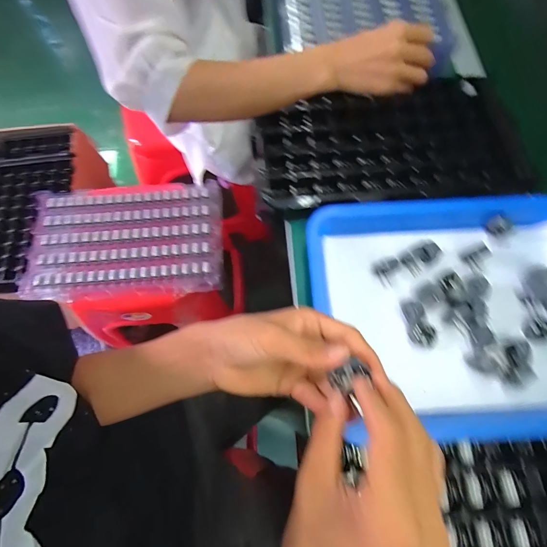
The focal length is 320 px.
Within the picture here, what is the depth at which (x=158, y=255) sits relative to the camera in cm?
63.6

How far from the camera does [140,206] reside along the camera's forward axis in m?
0.676

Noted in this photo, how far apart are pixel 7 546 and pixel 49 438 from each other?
74mm

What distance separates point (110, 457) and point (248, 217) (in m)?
0.806

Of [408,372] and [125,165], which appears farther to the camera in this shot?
[125,165]

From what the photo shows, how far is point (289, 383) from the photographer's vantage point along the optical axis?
0.862 feet

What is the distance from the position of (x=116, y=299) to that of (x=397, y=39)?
60.5 centimetres

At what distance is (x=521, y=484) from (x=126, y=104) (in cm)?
59.4

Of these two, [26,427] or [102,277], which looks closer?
[26,427]

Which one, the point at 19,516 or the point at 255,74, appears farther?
the point at 255,74

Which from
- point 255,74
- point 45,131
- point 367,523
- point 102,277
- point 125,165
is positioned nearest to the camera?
point 367,523

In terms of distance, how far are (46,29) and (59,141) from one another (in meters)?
1.292

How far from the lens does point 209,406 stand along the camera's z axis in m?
0.451

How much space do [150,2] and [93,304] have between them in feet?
1.669

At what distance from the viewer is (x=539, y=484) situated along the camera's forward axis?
311mm

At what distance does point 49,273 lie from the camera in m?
0.622

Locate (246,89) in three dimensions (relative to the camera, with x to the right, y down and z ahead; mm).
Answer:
(-30, -206, 362)

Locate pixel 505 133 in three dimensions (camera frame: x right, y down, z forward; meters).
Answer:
(0.338, -0.204, 0.468)

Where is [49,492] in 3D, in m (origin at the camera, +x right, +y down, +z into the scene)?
(-0.200, 0.195, 0.289)

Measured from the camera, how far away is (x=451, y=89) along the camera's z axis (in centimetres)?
47.6

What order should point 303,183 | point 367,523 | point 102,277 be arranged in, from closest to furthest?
point 367,523, point 303,183, point 102,277

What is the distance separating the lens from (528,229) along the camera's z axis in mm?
408

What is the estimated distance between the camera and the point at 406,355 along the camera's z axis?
370 millimetres
